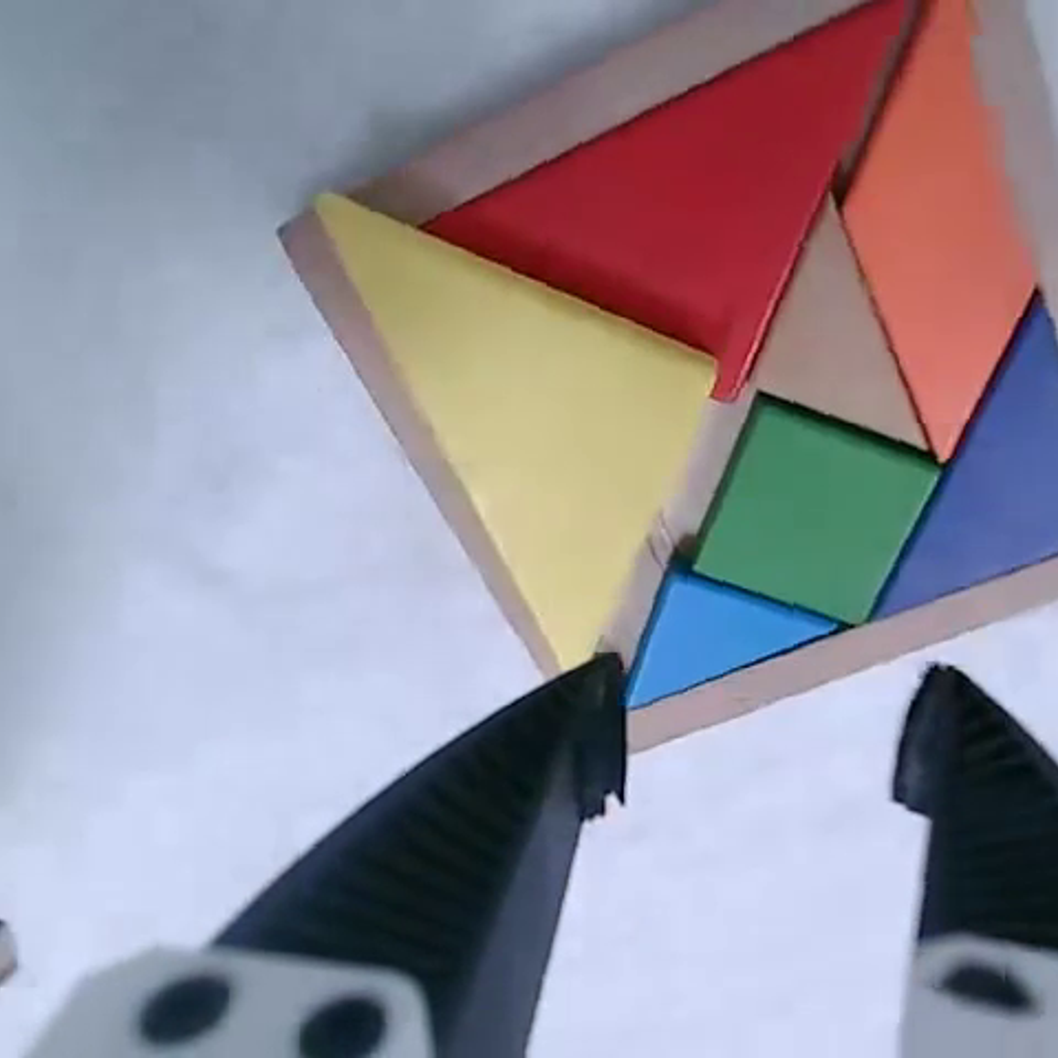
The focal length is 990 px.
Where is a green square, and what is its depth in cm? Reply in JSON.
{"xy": [821, 497], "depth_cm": 17.6}
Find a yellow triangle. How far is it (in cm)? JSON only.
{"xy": [560, 408], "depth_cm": 16.9}
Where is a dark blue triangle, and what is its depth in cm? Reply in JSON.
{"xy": [1017, 497], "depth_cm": 17.7}
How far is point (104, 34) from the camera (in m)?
0.154
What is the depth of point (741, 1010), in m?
0.253
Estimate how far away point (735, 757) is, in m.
0.217
